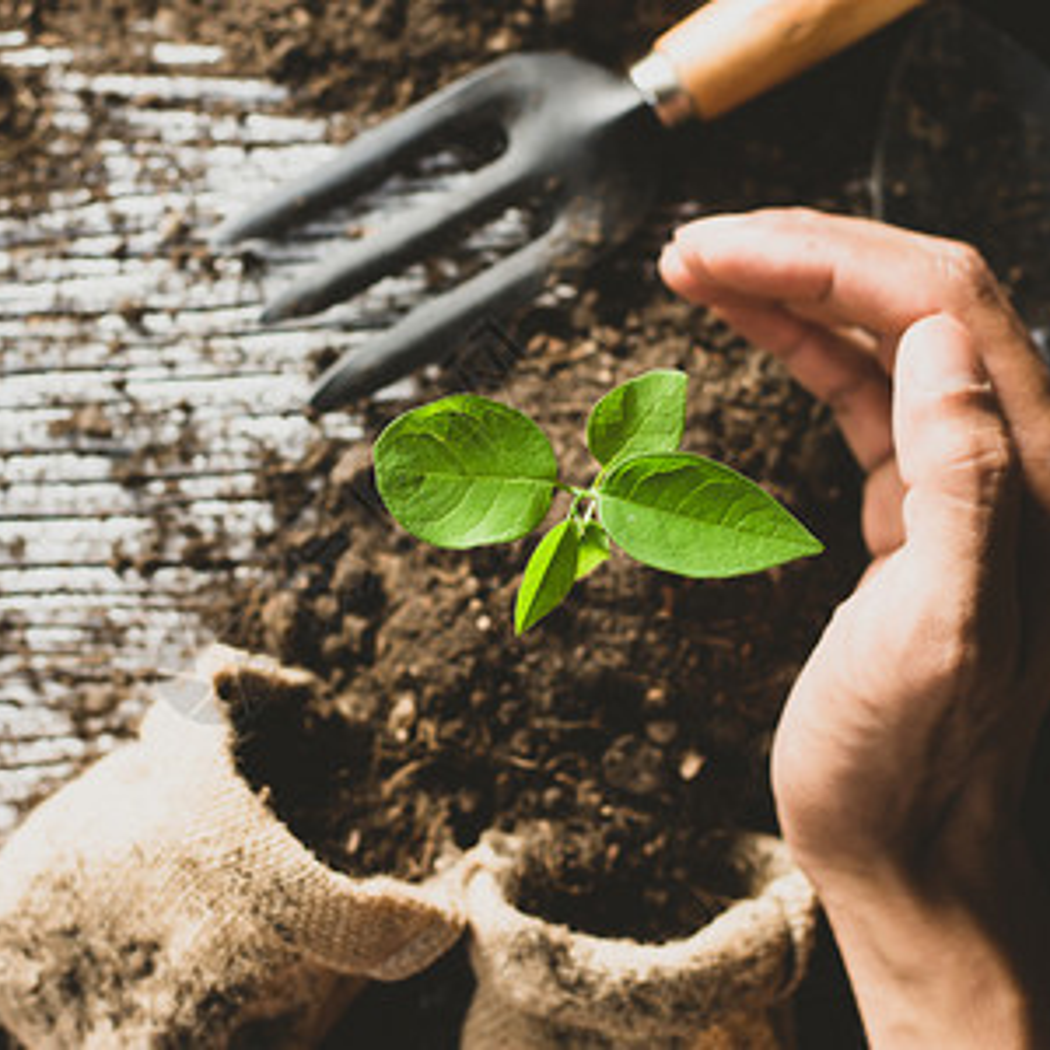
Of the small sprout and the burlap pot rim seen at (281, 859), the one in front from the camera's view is the small sprout.
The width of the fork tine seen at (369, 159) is 0.5 inches.
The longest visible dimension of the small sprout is 3.1 inches.
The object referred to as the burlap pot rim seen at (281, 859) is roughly 3.2 inches long.
